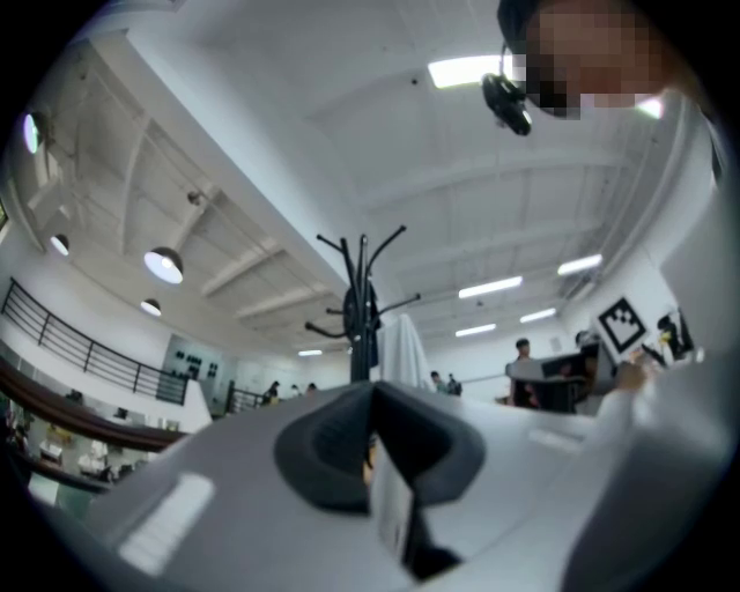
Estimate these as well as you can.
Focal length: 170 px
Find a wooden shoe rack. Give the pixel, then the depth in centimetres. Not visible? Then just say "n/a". n/a
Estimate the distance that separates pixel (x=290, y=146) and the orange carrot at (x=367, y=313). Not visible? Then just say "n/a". n/a
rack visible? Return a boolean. True
